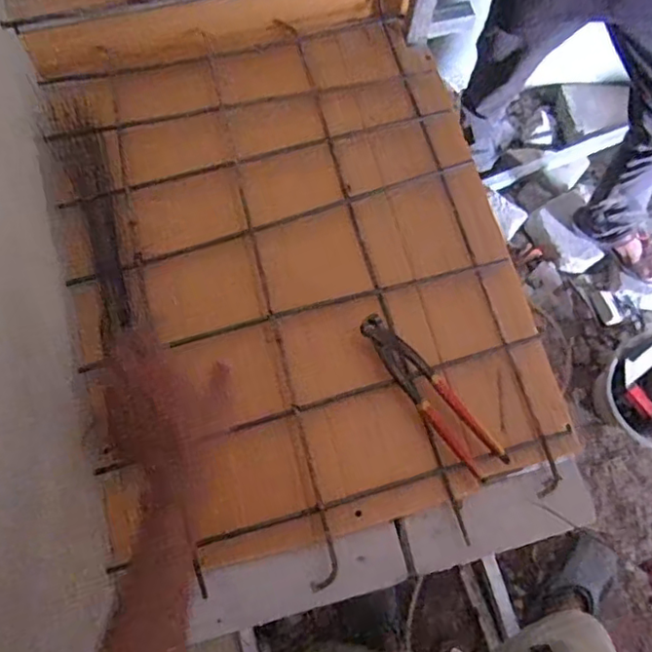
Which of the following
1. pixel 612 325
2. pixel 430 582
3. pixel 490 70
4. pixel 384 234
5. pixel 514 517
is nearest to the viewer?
pixel 514 517

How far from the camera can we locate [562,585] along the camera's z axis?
131.1cm

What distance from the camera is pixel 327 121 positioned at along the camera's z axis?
0.824m

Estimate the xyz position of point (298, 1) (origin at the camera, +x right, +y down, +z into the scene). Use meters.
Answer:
(-0.039, -0.461, 0.856)

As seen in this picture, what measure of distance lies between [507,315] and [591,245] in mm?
963

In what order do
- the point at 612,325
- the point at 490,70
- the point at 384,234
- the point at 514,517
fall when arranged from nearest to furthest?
1. the point at 514,517
2. the point at 384,234
3. the point at 490,70
4. the point at 612,325

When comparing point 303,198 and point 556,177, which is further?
point 556,177

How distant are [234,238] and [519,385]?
1.283ft

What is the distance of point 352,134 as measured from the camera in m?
0.820

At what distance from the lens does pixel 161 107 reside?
2.724ft

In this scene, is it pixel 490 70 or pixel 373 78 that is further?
pixel 490 70

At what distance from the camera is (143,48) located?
2.727 feet

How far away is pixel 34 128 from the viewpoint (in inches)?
30.31

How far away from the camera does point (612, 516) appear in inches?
55.07

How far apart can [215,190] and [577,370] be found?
1.115 meters

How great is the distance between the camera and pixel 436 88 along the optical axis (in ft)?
2.735

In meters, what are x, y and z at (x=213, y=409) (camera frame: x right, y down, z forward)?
(-0.129, 0.096, 0.692)

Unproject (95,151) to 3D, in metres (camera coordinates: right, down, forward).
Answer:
(-0.301, -0.227, 0.785)

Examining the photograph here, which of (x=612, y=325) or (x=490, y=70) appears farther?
(x=612, y=325)

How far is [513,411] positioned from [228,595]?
379mm

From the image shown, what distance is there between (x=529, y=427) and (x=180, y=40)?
0.693 meters

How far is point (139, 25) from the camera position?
82.2cm

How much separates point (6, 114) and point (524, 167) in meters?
1.286
